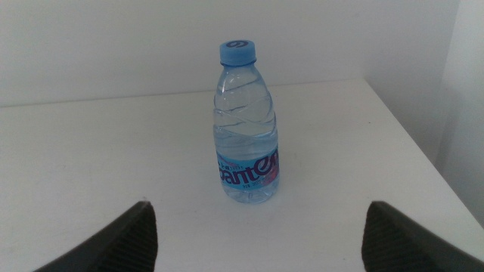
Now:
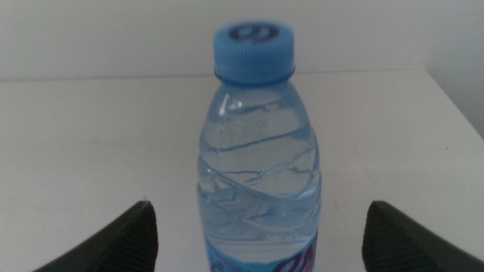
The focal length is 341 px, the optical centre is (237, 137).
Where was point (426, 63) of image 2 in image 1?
[363, 73]
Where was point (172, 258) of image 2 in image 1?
[195, 185]
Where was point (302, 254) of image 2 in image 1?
[268, 157]
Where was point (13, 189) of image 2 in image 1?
[85, 161]
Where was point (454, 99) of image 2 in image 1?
[389, 99]
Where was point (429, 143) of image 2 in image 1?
[358, 120]
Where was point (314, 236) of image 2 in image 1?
[281, 168]
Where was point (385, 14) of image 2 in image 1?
[329, 41]
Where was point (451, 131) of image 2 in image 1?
[374, 113]
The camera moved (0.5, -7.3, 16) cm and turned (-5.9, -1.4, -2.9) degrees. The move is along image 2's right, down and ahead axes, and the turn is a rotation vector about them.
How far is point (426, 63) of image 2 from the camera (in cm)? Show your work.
Same point in image 1: (363, 73)
Lens distortion: small
Corrected for the turn = (363, 73) rotated by (5.9, 1.4, 2.9) degrees = (380, 42)
Shift in x = 380 - 426 = -46 px
Pixels from centre = 380 - 237 = 143 px
Depth = (focal length * move right - pixels from centre * move ahead) / shift = (341 * 0.5 - 143 * 16) / (-46) = (170.5 - 2288) / (-46) = -2117.5 / (-46) = 46.0 cm
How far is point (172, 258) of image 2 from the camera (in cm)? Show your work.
Same point in image 1: (195, 185)
Lens distortion: small
Corrected for the turn = (195, 185) rotated by (5.9, 1.4, 2.9) degrees = (202, 148)
Shift in y = 148 - 258 = -110 px
Pixels from centre = 148 - 137 = 11 px
Depth = (focal length * move down - pixels from centre * move ahead) / shift = (341 * (-7.3) - 11 * 16) / (-110) = (-2489.3 - 176) / (-110) = -2665.3 / (-110) = 24.2 cm
